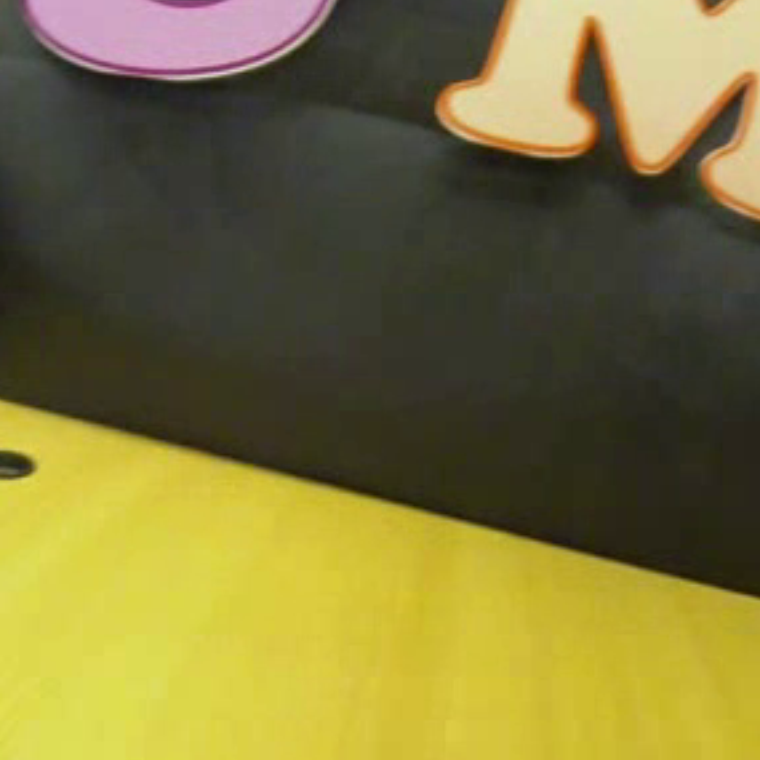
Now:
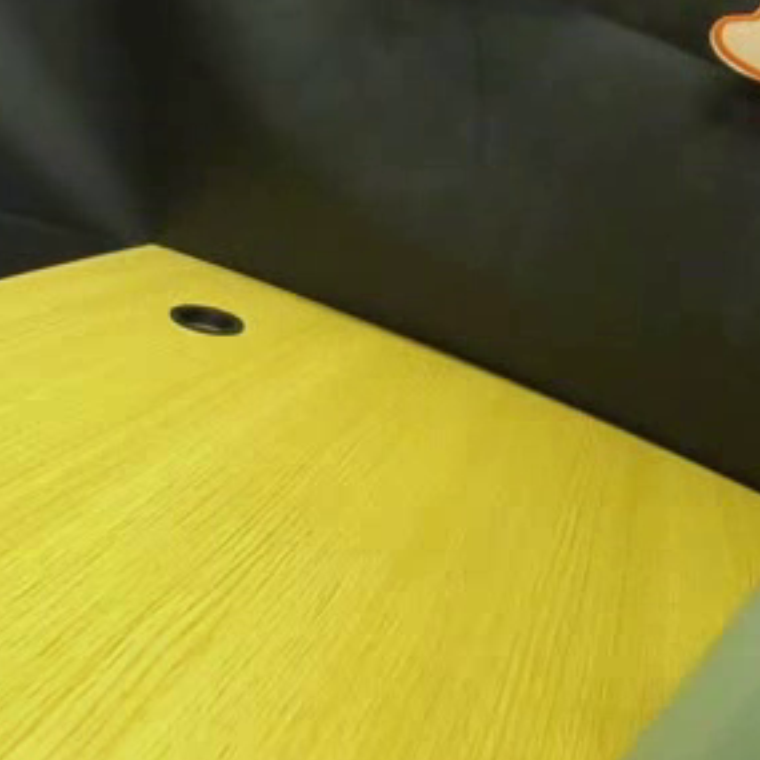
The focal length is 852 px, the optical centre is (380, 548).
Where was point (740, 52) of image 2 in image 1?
[468, 119]
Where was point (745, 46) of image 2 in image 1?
[473, 112]
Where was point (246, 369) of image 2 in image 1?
[42, 508]
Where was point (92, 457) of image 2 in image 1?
out of view
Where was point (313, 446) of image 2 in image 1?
[102, 575]
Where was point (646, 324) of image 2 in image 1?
[423, 402]
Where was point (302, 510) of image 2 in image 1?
[91, 642]
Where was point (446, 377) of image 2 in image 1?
[238, 482]
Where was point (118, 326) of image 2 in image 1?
out of view
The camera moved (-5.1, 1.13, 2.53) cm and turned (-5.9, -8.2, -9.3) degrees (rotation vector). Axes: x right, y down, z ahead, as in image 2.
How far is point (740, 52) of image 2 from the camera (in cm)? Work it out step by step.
Match in image 1: (468, 119)
Lens distortion: too large to triangulate
Estimated depth: about 47.6 cm
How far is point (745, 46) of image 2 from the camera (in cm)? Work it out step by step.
Match in image 1: (473, 112)
Lens distortion: too large to triangulate
Estimated depth: about 47.2 cm
